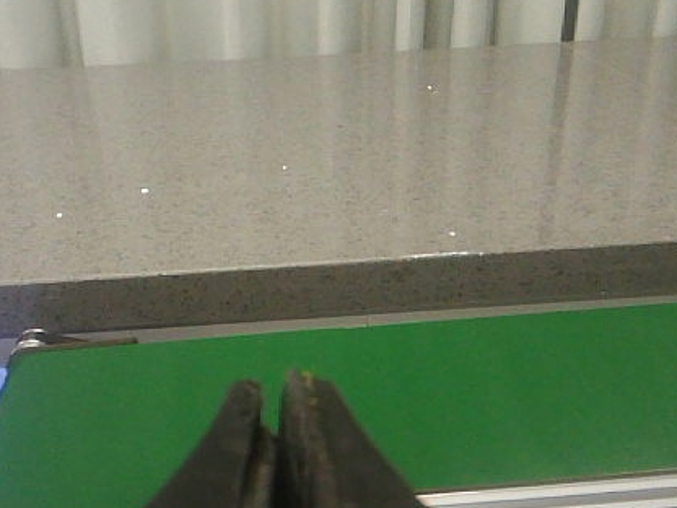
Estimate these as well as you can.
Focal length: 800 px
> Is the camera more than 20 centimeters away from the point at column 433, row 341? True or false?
True.
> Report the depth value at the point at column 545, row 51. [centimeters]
About 113.4 centimeters.
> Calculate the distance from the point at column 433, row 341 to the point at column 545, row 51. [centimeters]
Just about 75.7 centimeters.
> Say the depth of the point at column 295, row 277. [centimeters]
It's roughly 54.3 centimeters from the lens.
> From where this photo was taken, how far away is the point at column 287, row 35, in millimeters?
I'd estimate 1151 millimeters.
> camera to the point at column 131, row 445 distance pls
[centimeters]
The point at column 131, row 445 sits about 41.1 centimeters away.
